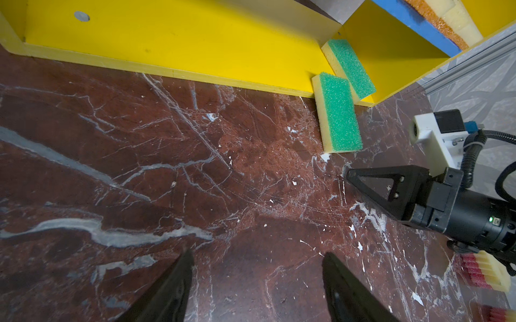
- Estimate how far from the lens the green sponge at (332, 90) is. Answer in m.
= 0.279
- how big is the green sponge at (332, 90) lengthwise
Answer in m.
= 0.115
